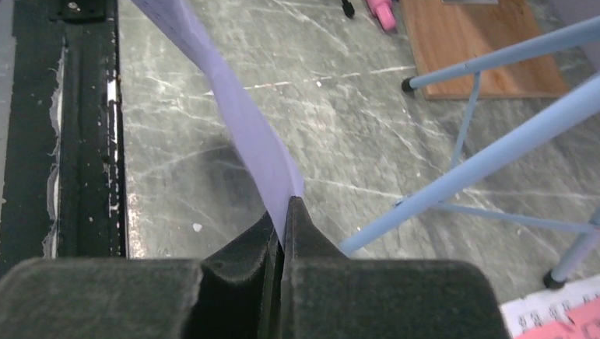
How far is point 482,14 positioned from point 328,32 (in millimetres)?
257

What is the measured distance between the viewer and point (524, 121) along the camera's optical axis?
0.477 metres

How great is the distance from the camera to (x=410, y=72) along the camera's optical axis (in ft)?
1.596

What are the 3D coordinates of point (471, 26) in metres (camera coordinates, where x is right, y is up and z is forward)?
(0.267, 0.224, 0.517)

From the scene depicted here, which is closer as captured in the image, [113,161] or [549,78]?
[113,161]

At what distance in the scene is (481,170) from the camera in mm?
207

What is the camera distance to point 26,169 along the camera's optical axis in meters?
0.372

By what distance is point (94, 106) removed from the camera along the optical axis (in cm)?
41.3

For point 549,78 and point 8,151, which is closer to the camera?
point 8,151

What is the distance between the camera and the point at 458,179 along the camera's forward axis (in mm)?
217

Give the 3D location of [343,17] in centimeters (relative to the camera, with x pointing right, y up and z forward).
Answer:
(6.7, 23.4, 51.3)

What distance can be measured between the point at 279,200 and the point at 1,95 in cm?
46.0

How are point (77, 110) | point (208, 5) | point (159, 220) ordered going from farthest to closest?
point (208, 5)
point (77, 110)
point (159, 220)

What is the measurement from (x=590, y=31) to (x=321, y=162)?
0.905 ft

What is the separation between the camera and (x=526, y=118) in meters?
0.479

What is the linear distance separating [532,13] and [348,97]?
1.242 ft

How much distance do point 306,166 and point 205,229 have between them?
0.453ft

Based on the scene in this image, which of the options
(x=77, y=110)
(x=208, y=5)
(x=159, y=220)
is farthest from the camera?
(x=208, y=5)

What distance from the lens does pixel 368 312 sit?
1.21 inches

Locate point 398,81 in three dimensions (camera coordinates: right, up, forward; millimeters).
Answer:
(141, 126, 479)

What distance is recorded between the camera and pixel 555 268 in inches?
14.09

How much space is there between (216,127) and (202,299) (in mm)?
402

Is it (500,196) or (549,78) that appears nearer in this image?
(500,196)
